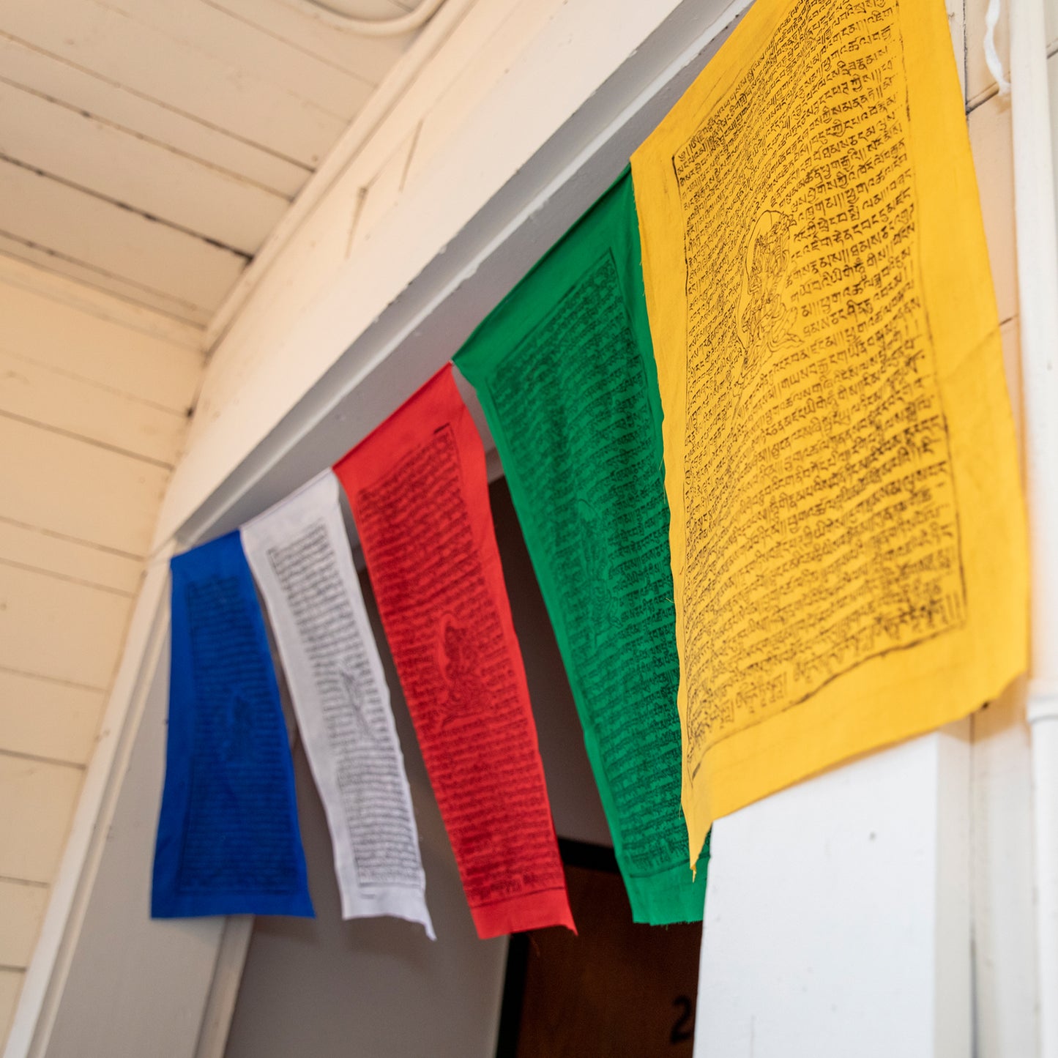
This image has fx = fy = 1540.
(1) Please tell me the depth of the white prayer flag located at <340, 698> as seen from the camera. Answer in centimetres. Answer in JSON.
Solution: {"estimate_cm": 111.7}
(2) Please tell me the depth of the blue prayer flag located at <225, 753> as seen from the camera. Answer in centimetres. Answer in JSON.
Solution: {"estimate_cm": 123.3}
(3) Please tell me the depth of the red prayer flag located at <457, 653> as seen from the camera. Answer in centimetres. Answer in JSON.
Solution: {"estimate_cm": 93.8}
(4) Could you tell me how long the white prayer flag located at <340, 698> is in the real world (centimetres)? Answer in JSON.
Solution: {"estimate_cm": 30.8}
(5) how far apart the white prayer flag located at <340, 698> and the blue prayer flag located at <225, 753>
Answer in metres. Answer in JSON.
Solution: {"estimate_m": 0.168}
